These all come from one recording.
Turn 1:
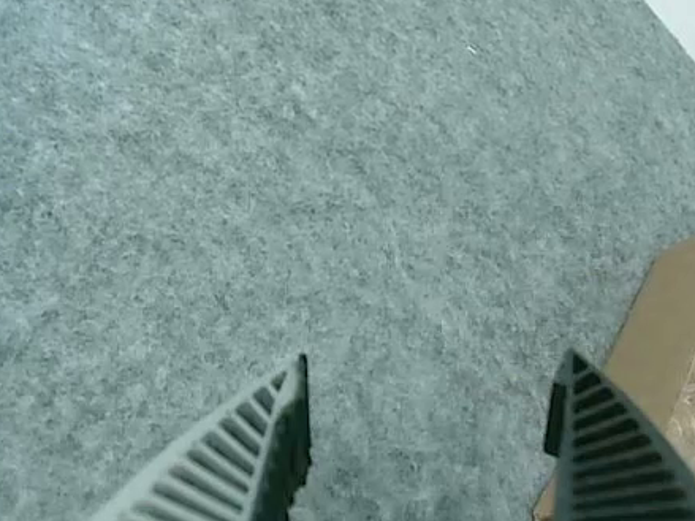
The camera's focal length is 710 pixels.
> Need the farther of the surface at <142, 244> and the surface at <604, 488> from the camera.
The surface at <142, 244>.
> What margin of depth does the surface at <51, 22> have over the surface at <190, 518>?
Around 16.0 cm.
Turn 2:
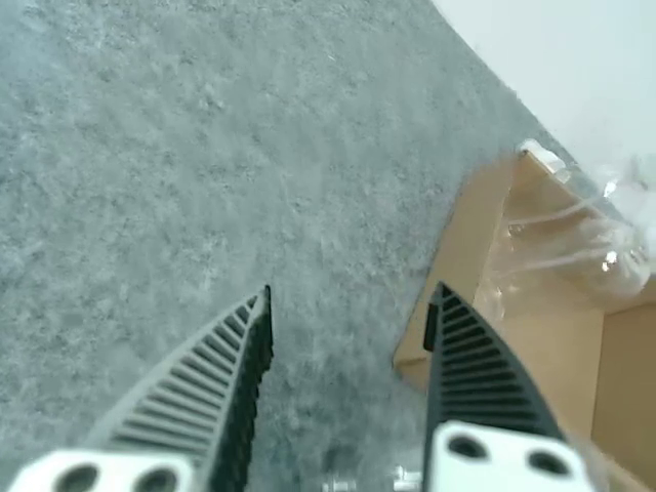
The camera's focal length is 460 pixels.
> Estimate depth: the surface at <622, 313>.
Around 35.0 cm.
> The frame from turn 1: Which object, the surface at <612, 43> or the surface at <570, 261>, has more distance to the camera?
The surface at <612, 43>.
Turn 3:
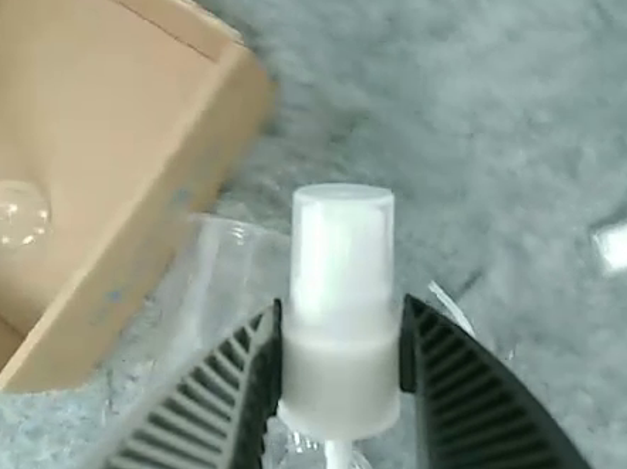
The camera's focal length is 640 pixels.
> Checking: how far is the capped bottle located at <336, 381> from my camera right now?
Around 12.2 cm.
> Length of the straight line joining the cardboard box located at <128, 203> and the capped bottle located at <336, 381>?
Around 17.5 cm.
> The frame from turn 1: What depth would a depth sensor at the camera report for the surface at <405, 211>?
Around 28.3 cm.
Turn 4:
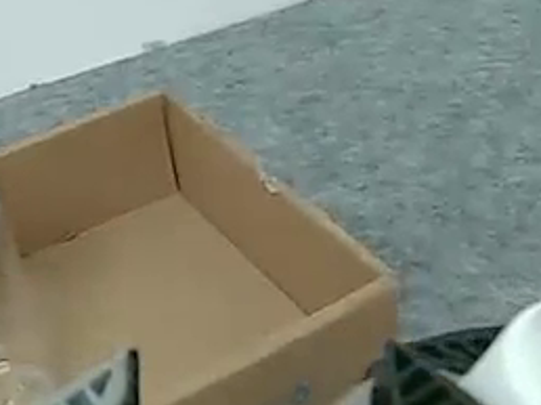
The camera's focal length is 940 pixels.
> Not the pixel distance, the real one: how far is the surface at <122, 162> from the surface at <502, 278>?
Around 19.9 cm.
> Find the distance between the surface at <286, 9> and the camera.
Around 64.1 cm.
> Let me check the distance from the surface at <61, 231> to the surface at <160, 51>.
Around 17.5 cm.
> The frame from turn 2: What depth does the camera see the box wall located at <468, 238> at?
Around 27.9 cm.
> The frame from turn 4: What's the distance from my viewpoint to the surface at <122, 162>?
Around 49.0 cm.
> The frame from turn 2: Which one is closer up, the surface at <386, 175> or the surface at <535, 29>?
The surface at <386, 175>.
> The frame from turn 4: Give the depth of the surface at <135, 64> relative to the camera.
Around 61.0 cm.
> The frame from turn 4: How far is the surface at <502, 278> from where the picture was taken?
Around 44.5 cm.
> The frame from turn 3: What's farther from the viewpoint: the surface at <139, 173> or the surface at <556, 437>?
The surface at <139, 173>.
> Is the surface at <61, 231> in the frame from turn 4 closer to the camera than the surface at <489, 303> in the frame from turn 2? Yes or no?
No.
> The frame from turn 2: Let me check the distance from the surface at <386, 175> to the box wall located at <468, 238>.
Around 6.7 cm.
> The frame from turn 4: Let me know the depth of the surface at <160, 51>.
Around 62.0 cm.
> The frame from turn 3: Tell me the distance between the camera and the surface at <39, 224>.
Around 35.5 cm.
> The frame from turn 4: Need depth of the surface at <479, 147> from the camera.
Around 51.4 cm.
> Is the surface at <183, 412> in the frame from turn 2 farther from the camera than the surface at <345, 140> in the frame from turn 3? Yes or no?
No.
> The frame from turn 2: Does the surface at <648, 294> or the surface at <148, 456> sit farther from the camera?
The surface at <648, 294>.
